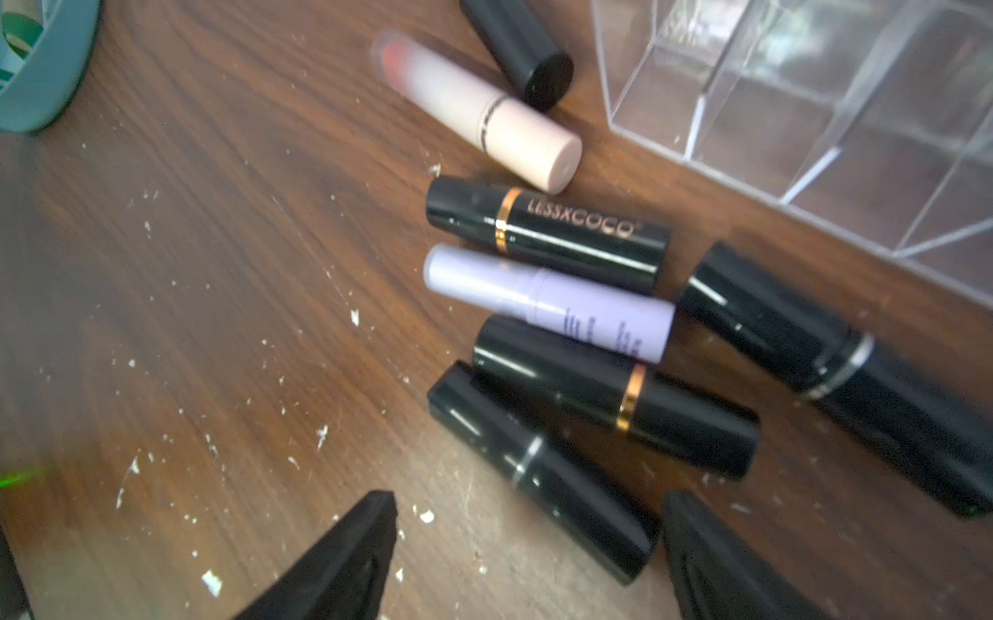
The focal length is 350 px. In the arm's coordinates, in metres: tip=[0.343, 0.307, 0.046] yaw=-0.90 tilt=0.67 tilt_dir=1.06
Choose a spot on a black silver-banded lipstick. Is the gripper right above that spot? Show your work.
Black silver-banded lipstick: pixel (537, 466)
Where the gripper would land: (523, 498)
Gap right in the image ≈ 0.005 m
Gap up in the image ≈ 0.009 m
Image right, in the arm's axes = (cos(yaw), sin(yaw)) = (cos(-0.90), sin(-0.90)) = (0.622, -0.783)
Image up, in the arm's axes = (-sin(yaw), cos(yaw)) = (0.783, 0.622)
Move = gap right × image right + gap up × image up = 0.005 × (0.622, -0.783) + 0.009 × (0.783, 0.622) = (0.010, 0.002) m
New position = tip + move = (0.343, 0.307) + (0.010, 0.002) = (0.353, 0.309) m
Distance to move = √(0.010² + 0.002²) = 0.010 m
Lined up (within 0.02 m)? 0.010 < 0.02, so yes
